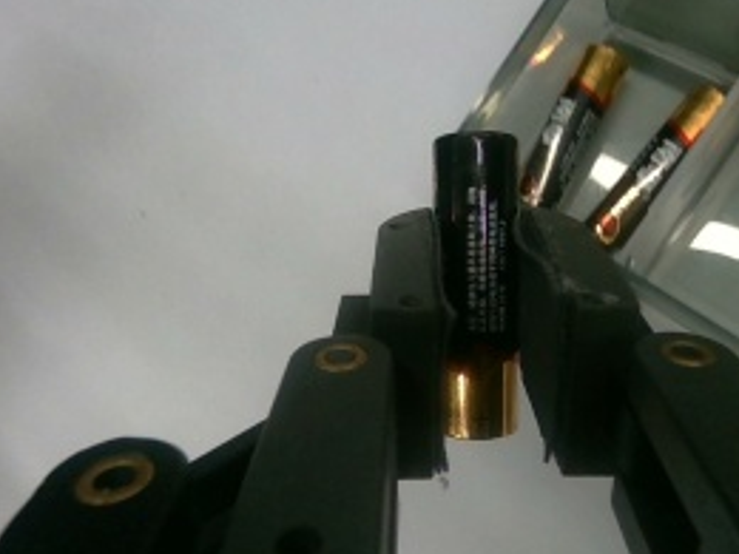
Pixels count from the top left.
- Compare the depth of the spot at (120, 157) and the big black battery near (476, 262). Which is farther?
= spot at (120, 157)
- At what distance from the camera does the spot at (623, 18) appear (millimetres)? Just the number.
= 166
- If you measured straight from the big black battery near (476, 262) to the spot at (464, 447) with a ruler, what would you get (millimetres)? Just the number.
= 101
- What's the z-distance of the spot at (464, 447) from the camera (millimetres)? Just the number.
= 178
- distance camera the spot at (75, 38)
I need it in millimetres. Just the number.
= 282
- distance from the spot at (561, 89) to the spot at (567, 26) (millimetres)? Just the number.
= 24
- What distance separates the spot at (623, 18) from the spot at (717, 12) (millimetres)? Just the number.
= 34
